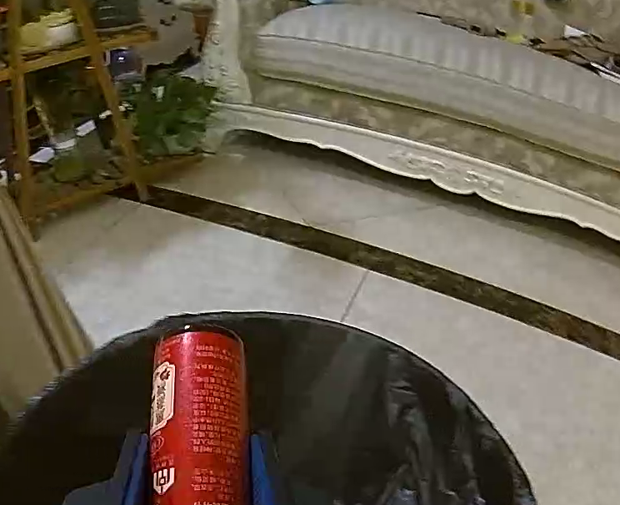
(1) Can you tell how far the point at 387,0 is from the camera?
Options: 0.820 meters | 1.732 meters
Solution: 1.732 meters
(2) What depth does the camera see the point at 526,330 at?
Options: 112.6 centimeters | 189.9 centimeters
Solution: 112.6 centimeters
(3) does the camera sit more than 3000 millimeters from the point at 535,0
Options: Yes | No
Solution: No
